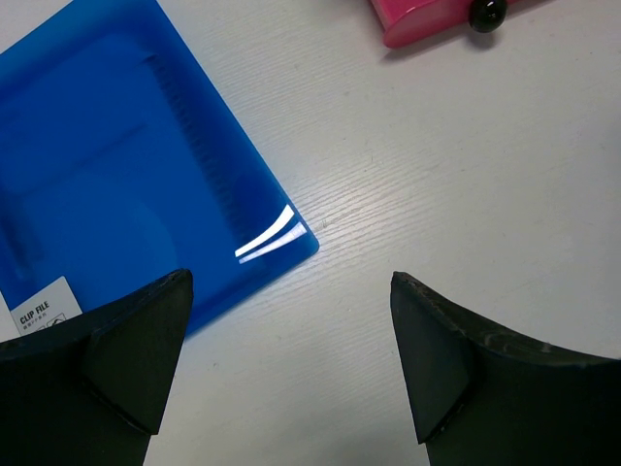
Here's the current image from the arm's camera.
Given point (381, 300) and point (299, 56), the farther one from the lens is point (299, 56).
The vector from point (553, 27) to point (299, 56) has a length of 230mm.
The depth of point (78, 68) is 347mm.
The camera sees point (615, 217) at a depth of 299mm.
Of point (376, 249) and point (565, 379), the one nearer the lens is point (565, 379).
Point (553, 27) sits 338mm from the camera.
